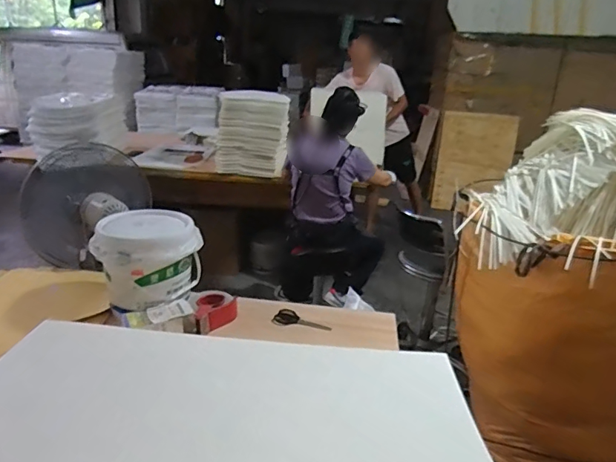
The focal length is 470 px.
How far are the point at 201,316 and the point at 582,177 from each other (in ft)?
4.082

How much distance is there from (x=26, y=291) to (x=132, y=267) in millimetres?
406

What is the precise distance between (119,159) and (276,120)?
0.865 meters

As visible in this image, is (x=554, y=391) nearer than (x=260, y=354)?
No

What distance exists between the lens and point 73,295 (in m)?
1.331

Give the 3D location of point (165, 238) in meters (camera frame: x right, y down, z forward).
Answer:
(-0.361, 0.018, 1.177)

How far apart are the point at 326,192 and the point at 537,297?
3.499ft

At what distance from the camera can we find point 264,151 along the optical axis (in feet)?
8.830

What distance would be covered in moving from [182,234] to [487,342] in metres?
1.220

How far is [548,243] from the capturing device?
140.9cm

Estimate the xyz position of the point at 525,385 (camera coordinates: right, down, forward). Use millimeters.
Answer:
(805, 572, 1720)

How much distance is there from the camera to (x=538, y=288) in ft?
5.070

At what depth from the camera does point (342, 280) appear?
2431 millimetres

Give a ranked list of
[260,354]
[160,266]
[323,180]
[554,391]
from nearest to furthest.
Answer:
[260,354]
[160,266]
[554,391]
[323,180]

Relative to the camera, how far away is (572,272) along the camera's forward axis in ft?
4.453

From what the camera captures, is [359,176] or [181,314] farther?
[359,176]

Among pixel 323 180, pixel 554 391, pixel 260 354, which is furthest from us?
pixel 323 180

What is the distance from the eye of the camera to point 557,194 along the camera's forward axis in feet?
4.990

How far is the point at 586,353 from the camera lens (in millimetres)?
1555

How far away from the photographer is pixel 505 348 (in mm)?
1718

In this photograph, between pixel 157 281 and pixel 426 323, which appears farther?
pixel 426 323

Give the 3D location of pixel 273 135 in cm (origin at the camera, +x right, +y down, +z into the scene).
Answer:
(-19.6, -54.2, 264.6)

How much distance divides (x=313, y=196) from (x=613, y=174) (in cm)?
127.0
